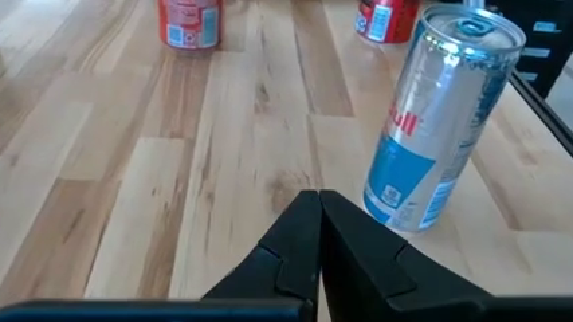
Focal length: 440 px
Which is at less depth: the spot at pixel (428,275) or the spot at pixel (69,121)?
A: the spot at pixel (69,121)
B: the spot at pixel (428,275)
B

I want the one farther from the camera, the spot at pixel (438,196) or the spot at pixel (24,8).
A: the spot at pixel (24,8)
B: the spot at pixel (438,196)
A

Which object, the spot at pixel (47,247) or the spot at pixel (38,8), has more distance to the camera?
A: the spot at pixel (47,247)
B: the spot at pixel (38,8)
B

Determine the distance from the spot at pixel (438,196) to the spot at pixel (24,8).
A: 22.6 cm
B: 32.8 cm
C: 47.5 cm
C

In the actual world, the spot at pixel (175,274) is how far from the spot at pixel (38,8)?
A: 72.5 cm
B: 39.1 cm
B

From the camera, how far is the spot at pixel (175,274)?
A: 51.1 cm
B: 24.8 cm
B

